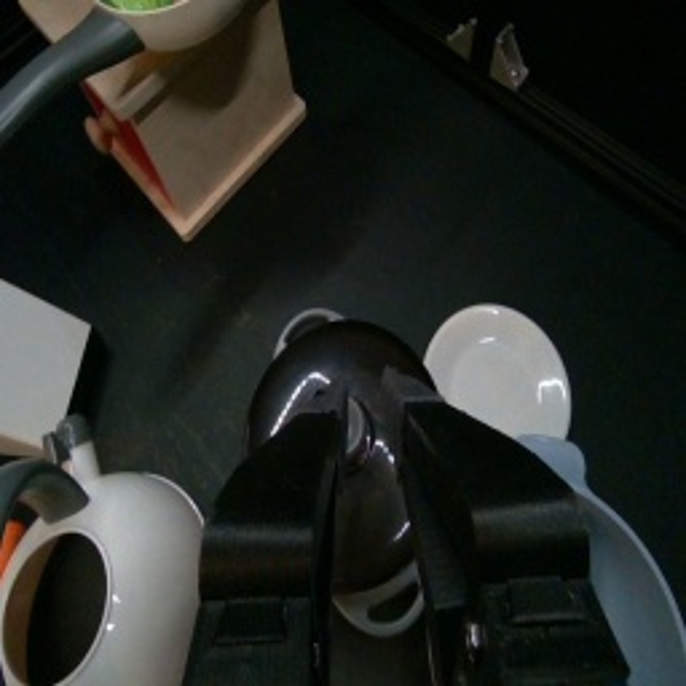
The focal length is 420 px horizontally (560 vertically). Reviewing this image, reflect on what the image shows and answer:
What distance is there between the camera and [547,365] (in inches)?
10.59

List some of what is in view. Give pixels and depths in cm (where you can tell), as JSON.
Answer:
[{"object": "white kettle", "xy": [95, 606], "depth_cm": 19.6}, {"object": "shiny black pot", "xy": [317, 403]}, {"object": "white plate", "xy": [502, 363], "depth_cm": 27.5}, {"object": "pale blue bowl", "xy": [612, 569], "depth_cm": 21.9}]

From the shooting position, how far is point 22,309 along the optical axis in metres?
0.263

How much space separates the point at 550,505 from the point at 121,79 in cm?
28.8

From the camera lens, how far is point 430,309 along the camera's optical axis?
29.6cm

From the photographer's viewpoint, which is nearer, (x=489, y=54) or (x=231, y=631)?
(x=231, y=631)

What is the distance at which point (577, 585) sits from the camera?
0.234 ft

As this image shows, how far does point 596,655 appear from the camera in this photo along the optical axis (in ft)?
0.210

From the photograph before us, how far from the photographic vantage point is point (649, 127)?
297 mm

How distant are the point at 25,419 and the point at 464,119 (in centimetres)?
36.2

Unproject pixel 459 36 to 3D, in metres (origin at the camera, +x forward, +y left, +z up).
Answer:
(0.361, -0.099, 0.198)

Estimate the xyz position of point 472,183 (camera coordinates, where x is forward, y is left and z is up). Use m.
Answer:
(0.332, -0.101, 0.093)

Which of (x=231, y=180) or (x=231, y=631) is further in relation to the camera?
(x=231, y=180)

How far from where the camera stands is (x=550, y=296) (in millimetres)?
290

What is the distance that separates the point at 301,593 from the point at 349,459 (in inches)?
4.75

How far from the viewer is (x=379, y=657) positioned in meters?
0.224

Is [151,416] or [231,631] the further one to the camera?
[151,416]

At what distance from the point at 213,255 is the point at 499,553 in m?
0.302
